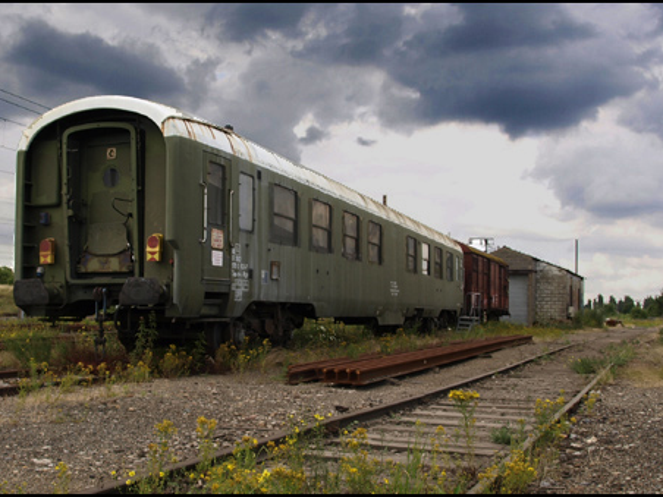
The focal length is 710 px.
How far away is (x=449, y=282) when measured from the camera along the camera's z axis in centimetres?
2105

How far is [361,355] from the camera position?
1137 cm

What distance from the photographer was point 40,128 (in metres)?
9.51

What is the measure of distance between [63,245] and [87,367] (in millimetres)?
1733

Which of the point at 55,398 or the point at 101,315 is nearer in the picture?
the point at 55,398

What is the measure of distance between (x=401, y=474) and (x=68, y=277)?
644 centimetres

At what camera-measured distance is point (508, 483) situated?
4048 millimetres

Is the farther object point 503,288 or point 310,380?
point 503,288

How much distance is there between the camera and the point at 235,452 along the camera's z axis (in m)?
4.62

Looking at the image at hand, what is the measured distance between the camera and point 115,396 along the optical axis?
690cm

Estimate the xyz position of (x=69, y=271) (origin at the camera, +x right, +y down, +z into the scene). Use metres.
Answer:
(-3.36, 0.30, 9.17)

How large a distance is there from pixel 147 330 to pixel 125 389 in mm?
1848

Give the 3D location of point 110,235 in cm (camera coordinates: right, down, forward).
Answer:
(-285, -17, 920)

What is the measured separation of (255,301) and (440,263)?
1081cm

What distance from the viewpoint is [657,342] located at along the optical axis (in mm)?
19175

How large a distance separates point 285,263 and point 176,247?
8.64 ft

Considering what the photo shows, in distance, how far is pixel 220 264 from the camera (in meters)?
9.14

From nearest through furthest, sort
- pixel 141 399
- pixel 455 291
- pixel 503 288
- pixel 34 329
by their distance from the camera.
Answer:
pixel 141 399
pixel 34 329
pixel 455 291
pixel 503 288

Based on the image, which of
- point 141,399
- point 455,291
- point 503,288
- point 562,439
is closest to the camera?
point 562,439

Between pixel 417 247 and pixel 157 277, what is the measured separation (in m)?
10.3

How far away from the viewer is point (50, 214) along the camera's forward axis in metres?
9.45

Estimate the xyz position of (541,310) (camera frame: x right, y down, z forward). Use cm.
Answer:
(1159, 339, 3868)

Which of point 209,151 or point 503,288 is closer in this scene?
point 209,151
